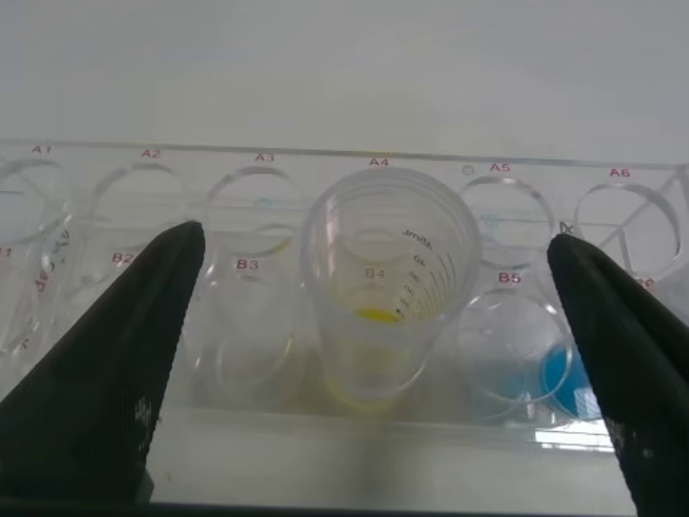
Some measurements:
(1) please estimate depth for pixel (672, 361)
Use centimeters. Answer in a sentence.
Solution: Pixel (672, 361) sits 8.0cm from the camera.
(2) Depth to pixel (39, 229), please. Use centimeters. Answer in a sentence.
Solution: The camera depth at pixel (39, 229) is 20.9cm.
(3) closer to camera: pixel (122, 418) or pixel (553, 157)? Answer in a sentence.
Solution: Between pixel (122, 418) and pixel (553, 157), the lens is nearest to pixel (122, 418).
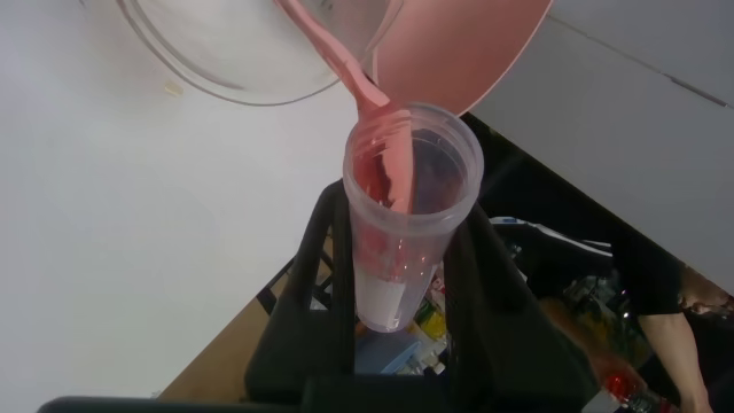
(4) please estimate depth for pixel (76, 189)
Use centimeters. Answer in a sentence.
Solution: Pixel (76, 189) sits 19.1cm from the camera.
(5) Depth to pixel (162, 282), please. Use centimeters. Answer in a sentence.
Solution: The camera depth at pixel (162, 282) is 28.3cm.
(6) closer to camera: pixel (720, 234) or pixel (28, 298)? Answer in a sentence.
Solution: Between pixel (720, 234) and pixel (28, 298), the lens is nearest to pixel (28, 298).
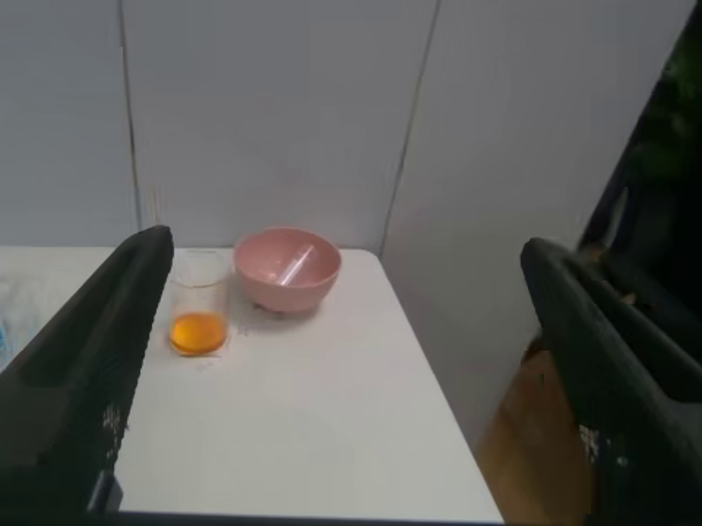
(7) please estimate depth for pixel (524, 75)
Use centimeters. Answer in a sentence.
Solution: Pixel (524, 75) sits 72.7cm from the camera.
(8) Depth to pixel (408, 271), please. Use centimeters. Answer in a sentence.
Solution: The camera depth at pixel (408, 271) is 88.9cm.
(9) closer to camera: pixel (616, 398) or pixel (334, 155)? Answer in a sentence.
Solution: Between pixel (616, 398) and pixel (334, 155), the lens is nearest to pixel (616, 398).
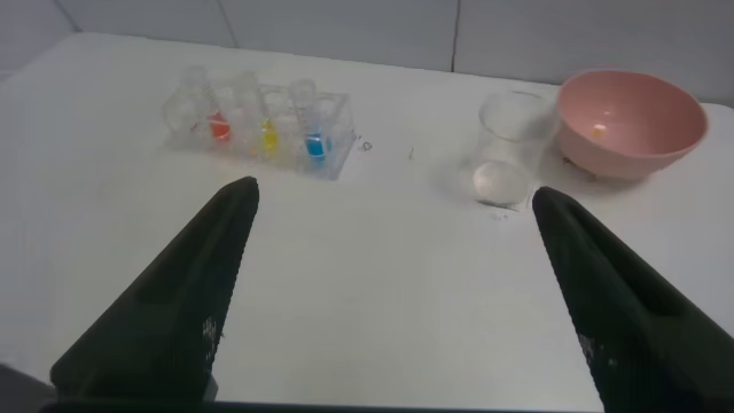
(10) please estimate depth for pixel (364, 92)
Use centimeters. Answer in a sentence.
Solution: Pixel (364, 92) sits 57.9cm from the camera.
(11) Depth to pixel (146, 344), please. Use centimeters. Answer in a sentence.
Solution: The camera depth at pixel (146, 344) is 6.6cm.
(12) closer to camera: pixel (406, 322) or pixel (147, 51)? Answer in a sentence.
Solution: Between pixel (406, 322) and pixel (147, 51), the lens is nearest to pixel (406, 322).
